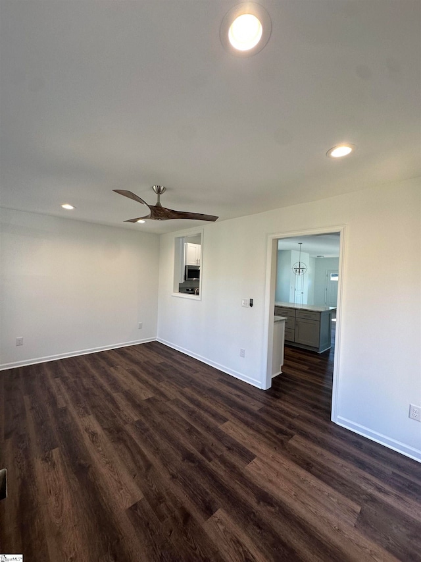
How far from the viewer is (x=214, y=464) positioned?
194 centimetres

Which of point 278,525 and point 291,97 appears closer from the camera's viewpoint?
point 291,97

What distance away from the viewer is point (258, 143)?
1582 millimetres

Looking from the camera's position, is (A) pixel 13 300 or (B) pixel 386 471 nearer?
(B) pixel 386 471

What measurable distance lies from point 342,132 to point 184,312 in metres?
3.89

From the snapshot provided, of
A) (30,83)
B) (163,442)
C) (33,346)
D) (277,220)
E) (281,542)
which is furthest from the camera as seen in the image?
(33,346)

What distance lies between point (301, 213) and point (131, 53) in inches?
95.6

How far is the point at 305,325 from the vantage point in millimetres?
5000

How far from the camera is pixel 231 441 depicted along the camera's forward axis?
2229 mm

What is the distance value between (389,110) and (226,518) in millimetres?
2637

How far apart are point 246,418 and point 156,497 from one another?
4.06 ft

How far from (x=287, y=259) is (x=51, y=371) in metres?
7.23

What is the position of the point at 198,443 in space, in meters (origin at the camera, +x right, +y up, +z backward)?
(-0.11, -1.55, -2.19)

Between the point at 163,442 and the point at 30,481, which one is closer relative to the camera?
the point at 30,481

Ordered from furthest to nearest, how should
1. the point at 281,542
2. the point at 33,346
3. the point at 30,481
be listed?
1. the point at 33,346
2. the point at 30,481
3. the point at 281,542

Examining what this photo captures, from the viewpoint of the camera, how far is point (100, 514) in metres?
1.50

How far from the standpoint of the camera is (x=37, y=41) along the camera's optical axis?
93 centimetres

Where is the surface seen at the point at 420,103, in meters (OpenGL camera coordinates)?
(1.08, 0.91, -1.17)

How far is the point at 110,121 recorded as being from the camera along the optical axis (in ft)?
4.61

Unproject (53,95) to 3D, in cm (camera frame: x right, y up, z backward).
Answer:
(-83, 98, -121)

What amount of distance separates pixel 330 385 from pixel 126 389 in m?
2.97

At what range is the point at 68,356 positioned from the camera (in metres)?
4.20

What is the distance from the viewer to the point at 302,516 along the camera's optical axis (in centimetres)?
154
